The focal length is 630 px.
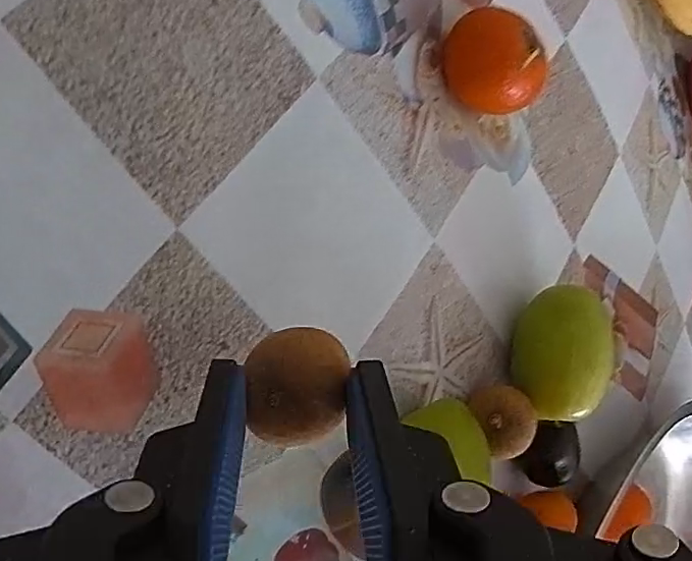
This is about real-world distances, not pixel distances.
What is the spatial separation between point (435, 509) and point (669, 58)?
359 millimetres

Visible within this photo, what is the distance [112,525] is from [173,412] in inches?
3.21

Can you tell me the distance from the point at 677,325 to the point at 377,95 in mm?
260

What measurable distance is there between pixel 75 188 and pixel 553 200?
7.49 inches

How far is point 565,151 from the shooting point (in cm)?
25.4

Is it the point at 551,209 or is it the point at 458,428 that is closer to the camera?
the point at 458,428

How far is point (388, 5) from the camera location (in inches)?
7.45

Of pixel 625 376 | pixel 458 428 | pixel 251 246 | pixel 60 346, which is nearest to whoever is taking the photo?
pixel 60 346

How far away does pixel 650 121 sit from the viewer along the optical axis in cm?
30.8

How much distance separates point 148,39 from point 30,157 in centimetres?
4.2

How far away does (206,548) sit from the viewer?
0.237 ft

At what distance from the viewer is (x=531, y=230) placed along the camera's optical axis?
9.48 inches

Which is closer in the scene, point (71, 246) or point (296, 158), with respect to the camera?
point (71, 246)

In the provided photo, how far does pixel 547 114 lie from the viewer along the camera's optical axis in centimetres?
24.6

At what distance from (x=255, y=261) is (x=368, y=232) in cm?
4.0

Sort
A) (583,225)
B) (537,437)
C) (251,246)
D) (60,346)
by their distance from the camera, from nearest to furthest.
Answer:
(60,346), (251,246), (537,437), (583,225)

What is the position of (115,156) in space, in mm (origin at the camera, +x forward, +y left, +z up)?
(137, 54, 29)

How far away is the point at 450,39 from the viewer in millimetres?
194

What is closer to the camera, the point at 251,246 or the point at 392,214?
the point at 251,246

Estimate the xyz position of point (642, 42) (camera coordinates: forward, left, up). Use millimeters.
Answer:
(303, -169, 127)

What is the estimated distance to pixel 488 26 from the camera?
0.186 m

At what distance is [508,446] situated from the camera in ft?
0.675

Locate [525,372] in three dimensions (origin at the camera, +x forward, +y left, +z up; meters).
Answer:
(0.218, -0.064, -0.034)
